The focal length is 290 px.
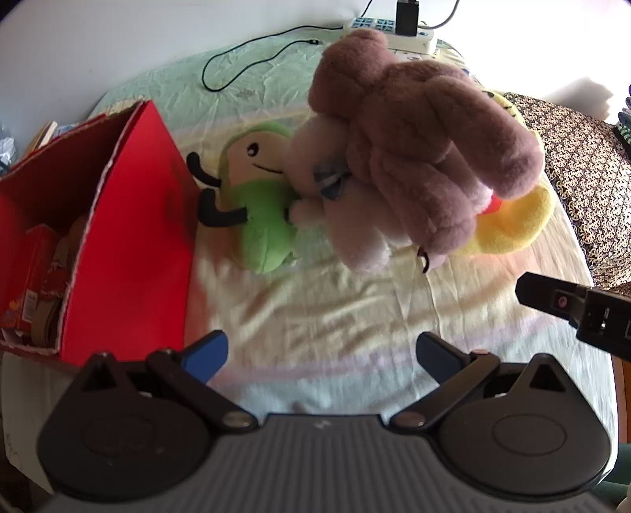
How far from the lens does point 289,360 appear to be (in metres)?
0.22

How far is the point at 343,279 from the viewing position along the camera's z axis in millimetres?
243

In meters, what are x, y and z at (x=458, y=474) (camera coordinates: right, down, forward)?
(0.025, 0.040, 0.041)

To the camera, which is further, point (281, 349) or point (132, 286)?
point (281, 349)

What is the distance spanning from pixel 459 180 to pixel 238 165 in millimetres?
161

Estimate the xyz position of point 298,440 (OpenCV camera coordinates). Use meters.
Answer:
(-0.006, 0.037, 0.053)

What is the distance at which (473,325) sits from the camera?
218mm

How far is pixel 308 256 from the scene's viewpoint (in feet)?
0.83

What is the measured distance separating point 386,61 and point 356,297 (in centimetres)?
17.7

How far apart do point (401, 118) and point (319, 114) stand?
0.236 feet

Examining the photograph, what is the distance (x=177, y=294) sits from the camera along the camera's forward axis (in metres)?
0.22

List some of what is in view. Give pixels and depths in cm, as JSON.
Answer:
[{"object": "red cardboard box", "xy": [130, 245], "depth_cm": 16.0}, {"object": "pale pink plush", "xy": [351, 221], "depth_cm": 18.6}, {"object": "mauve plush", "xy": [426, 130], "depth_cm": 13.6}]

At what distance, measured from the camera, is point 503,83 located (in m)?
0.57

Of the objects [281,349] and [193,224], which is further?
[193,224]

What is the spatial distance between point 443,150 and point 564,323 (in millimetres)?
217

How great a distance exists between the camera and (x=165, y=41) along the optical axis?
419mm

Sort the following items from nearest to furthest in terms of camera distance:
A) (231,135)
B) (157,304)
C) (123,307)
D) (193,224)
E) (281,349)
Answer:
(123,307), (157,304), (281,349), (193,224), (231,135)

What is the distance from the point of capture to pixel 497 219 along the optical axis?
0.19 metres
